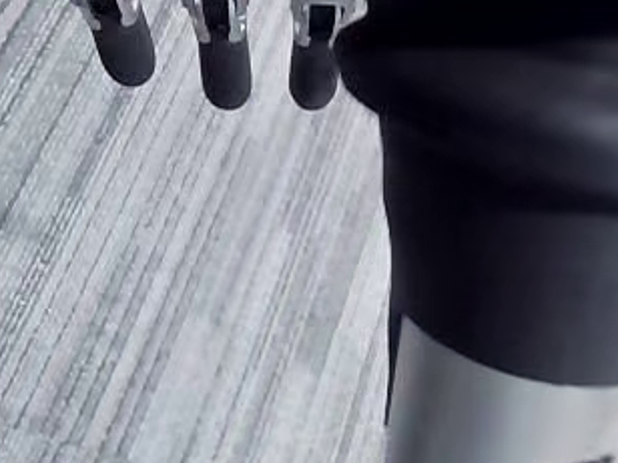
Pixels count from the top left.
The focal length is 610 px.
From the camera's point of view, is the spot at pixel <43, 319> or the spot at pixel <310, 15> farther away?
the spot at pixel <43, 319>
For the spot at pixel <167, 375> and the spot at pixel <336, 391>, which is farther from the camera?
the spot at pixel <336, 391>
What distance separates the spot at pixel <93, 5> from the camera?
13.9 centimetres
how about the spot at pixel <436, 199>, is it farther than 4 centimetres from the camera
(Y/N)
Y
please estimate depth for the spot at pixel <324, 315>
50.3 centimetres
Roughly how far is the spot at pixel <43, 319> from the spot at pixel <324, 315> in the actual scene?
21.0 centimetres
